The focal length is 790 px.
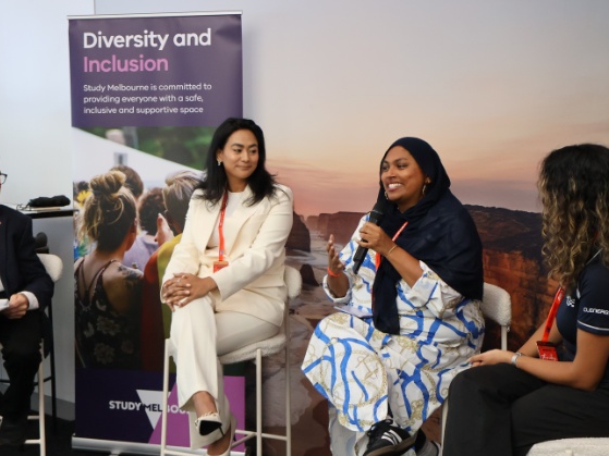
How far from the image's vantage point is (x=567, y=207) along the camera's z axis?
2.28m

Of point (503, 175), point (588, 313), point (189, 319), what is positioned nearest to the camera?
point (588, 313)

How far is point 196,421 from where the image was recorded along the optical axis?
298cm

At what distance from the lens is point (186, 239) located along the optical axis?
346cm

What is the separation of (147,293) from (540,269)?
1.87 meters

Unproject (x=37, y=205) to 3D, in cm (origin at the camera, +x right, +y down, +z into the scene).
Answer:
(-141, -12, 422)

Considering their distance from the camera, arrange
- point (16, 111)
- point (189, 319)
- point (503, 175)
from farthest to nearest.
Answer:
point (16, 111) > point (503, 175) > point (189, 319)

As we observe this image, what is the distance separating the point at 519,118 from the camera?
3617mm

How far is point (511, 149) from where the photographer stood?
364 centimetres

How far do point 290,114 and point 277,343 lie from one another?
1225 mm

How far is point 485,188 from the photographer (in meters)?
3.68

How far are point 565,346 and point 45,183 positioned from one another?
3.25 metres

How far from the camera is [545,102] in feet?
11.7

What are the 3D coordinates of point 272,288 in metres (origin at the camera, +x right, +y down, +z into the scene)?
(-0.13, 0.26, 3.38)

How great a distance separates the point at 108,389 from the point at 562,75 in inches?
103

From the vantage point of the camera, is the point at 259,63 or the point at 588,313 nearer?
the point at 588,313

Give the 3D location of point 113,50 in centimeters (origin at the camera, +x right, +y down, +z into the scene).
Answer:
(-89, -83, 373)

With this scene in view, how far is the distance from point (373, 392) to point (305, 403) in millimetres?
1427

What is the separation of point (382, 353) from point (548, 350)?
61cm

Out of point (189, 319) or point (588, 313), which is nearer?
point (588, 313)

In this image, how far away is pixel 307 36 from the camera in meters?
3.87

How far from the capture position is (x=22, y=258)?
11.9 ft

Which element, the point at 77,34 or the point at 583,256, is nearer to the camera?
the point at 583,256
